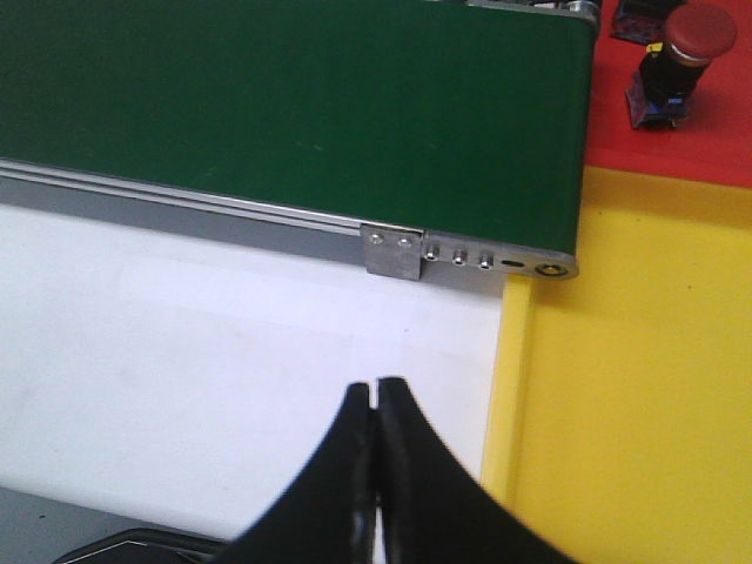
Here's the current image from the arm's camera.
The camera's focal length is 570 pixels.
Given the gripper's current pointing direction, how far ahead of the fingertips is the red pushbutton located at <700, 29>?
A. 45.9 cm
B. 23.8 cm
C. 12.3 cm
B
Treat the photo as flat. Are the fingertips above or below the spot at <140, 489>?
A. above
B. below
A
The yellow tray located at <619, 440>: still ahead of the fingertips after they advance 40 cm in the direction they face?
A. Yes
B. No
B
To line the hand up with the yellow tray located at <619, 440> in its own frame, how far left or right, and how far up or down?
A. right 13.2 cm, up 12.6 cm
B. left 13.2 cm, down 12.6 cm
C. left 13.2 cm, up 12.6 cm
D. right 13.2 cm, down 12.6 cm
D
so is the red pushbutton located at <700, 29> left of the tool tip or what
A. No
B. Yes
A
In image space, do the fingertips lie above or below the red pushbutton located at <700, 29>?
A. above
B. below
B
